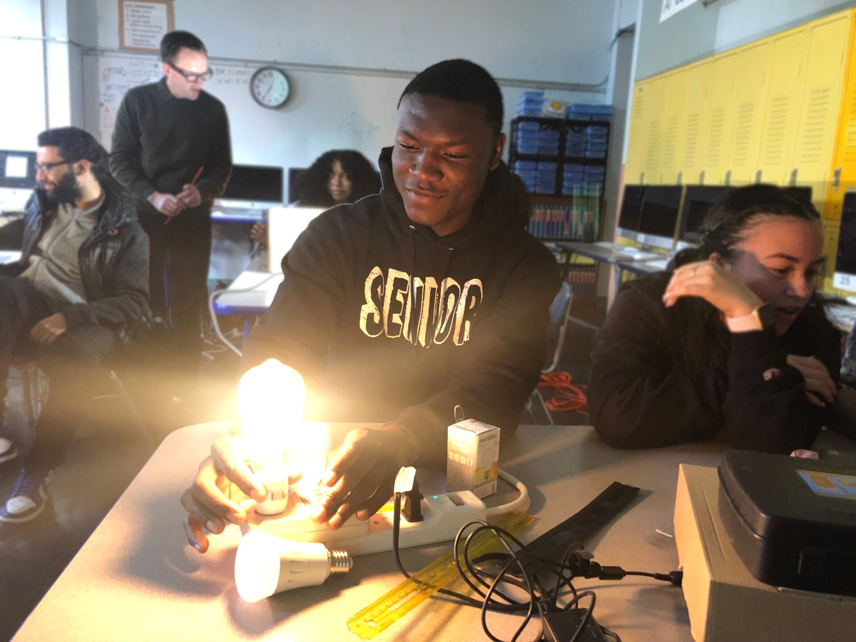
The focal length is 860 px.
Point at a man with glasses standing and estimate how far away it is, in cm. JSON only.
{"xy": [176, 190], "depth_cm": 354.6}
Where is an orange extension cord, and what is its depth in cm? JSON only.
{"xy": [565, 393], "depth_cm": 361.9}
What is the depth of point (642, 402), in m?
1.772
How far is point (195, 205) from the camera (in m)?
3.508
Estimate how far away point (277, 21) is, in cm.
524.0
